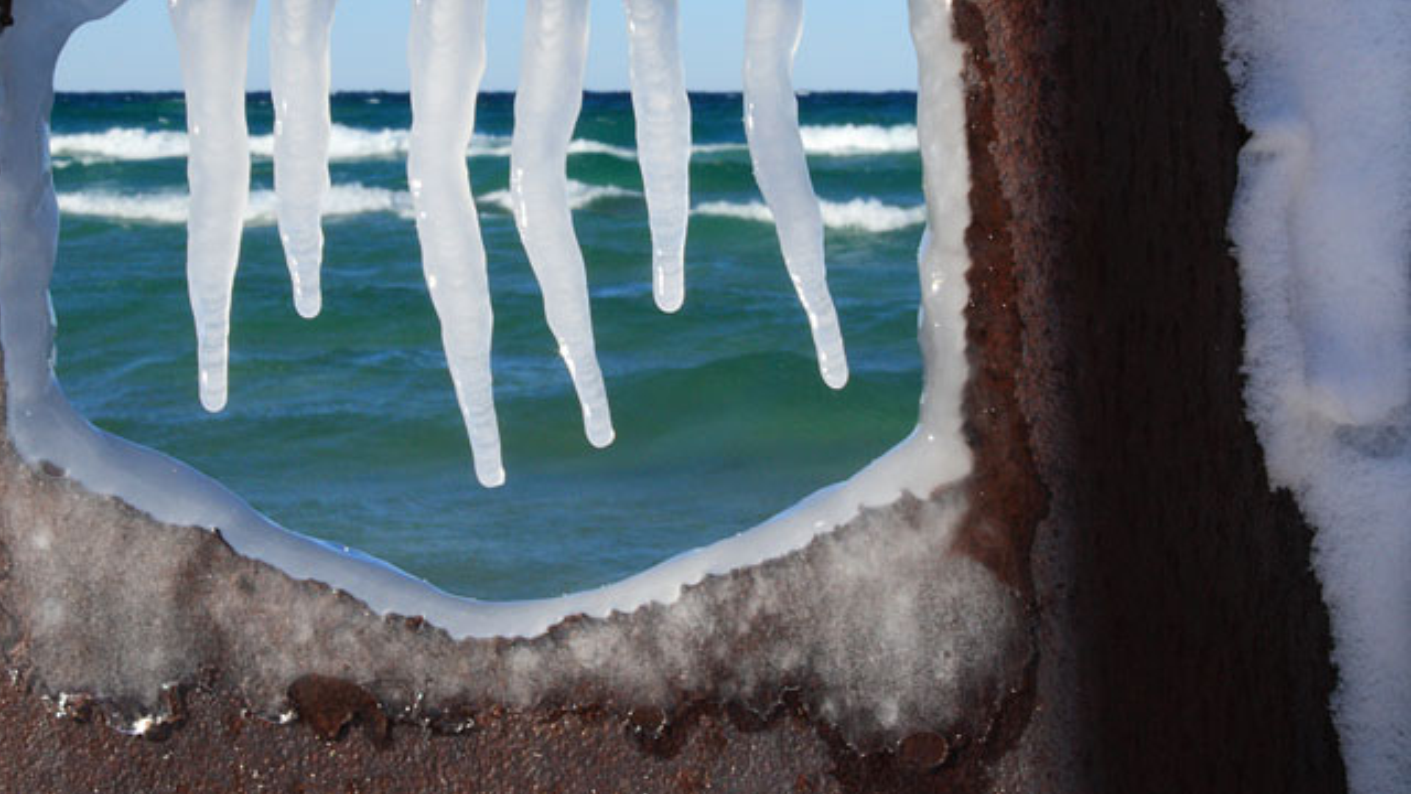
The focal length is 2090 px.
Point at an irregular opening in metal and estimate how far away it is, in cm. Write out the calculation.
Pixel: (450, 190)
Endpoints: (1, 184), (960, 204)
Apparent span = √((960 − 1)² + (204 − 184)²) = 959 px
Actual span ≈ 22.2 cm
Depth = focal length × actual span ÷ apparent span = 2090 × 22.2 ÷ 959 = 48.4 cm
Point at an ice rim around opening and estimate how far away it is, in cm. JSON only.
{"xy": [455, 43], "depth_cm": 48.6}
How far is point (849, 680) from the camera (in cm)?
46.7
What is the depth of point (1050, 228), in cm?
45.9
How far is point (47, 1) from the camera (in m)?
0.481
